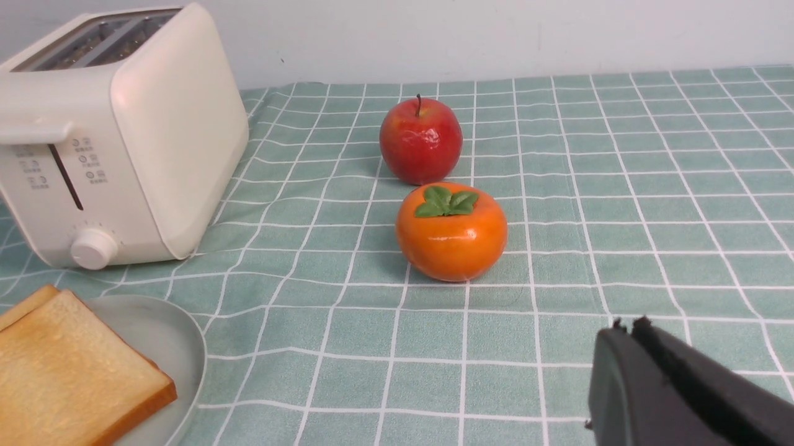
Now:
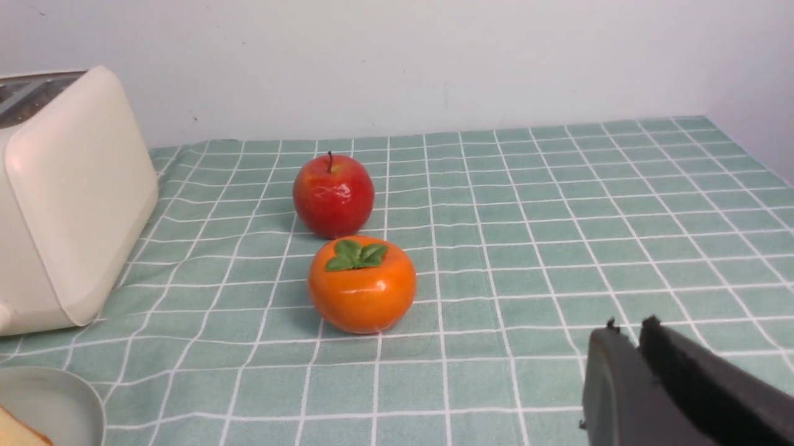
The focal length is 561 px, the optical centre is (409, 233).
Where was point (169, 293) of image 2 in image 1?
[261, 231]
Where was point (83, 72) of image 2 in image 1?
[178, 9]
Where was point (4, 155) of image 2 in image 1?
[109, 90]
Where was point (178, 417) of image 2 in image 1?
[274, 351]
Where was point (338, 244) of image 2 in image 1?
[427, 190]
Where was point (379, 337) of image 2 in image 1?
[467, 285]
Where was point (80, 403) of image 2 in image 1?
[182, 332]
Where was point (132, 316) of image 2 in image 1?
[227, 253]
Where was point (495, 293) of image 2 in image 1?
[591, 248]
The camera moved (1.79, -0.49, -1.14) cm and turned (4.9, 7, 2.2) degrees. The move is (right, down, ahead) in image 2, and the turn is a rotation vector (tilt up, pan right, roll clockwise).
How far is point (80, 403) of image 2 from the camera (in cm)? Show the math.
In image 1: (182, 332)
Lens distortion: small
With the camera's turn undone = (182, 332) rotated by (-4.9, -7, -2.2) degrees = (97, 401)
Shift in x = 97 − 80 = 17 px
Pixels from centre = 97 − 409 = -312 px
Depth = (focal length × move right − pixels from centre × move ahead) / shift = (561 × 1.79 − (-312) × (-1.14)) / 17 = (1004.19 − 355.68) / 17 = 648.51 / 17 = 38.1 cm
